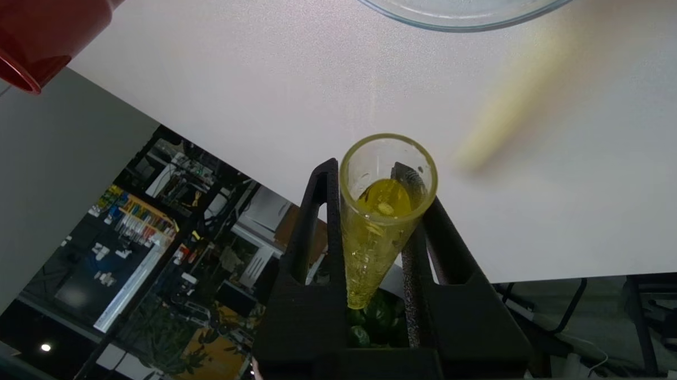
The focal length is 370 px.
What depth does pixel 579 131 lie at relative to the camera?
0.159 m

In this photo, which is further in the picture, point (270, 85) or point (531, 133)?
point (270, 85)

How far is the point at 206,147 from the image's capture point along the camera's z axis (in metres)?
0.459

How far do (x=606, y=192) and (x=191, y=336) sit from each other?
11.031ft

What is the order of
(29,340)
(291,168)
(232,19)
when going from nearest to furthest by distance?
(232,19), (291,168), (29,340)

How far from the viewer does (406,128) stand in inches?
8.69

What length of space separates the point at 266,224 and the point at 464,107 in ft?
8.562

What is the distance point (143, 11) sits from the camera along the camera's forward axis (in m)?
0.261

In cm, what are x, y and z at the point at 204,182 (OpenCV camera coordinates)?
(-102.2, -5.4, 276.1)

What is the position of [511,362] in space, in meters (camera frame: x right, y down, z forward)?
(0.032, 0.032, 0.066)

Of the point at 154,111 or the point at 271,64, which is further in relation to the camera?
the point at 154,111

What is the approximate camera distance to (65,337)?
3.319m

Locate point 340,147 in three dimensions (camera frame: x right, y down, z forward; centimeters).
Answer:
(0.2, -3.3, 28.5)

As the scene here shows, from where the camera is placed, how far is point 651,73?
4.87 inches

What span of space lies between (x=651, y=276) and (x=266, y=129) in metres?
0.300

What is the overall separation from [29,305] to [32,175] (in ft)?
12.288

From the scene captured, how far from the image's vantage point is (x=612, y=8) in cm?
11.4

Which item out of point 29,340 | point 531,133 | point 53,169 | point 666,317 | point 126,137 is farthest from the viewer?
point 29,340

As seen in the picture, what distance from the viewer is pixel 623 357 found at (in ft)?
7.954

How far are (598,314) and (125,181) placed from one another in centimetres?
278.8

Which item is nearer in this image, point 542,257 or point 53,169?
point 542,257

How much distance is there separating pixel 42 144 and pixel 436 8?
2.214 feet

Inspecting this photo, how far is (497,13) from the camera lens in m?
0.093
